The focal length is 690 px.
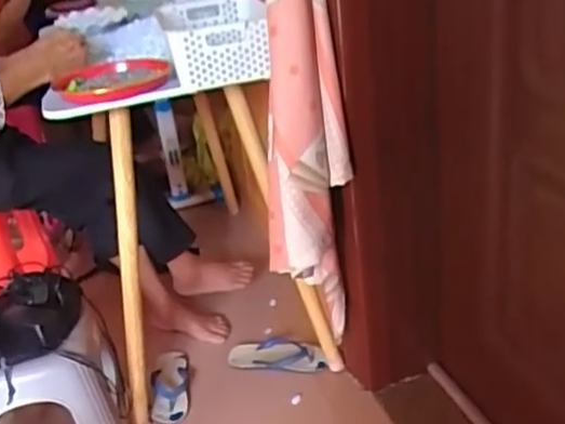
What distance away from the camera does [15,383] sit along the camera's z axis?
124.8 cm

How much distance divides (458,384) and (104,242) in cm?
90.5

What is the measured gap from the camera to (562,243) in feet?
3.701

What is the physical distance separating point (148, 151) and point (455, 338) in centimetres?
138.4

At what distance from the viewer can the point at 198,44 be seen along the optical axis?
1.170 meters

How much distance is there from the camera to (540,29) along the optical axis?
103.5 cm

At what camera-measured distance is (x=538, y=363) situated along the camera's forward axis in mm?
1279

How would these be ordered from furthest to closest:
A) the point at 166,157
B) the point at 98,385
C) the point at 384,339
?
the point at 166,157
the point at 384,339
the point at 98,385

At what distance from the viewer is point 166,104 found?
2338 mm

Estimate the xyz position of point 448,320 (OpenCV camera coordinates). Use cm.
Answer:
(39.1, 25.5, 161.3)

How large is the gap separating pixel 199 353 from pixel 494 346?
0.725m

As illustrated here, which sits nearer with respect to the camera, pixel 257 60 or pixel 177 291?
pixel 257 60

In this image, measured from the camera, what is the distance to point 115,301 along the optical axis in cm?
230.4

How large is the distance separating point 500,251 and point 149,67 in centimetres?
78.2

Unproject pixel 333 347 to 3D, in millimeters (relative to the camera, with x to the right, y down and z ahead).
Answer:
(117, 313, 1585)

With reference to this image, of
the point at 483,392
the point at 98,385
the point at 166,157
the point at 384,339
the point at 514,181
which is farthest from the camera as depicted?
the point at 166,157

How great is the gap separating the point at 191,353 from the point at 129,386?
0.865 feet

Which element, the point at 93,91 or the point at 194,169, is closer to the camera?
the point at 93,91

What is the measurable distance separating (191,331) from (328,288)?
0.543m

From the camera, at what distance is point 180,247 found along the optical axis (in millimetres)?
1732

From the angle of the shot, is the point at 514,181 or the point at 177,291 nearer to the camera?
the point at 514,181

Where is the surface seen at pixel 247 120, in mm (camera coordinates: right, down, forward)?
(-71, -188, 1416)

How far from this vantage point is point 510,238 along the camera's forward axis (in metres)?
1.279
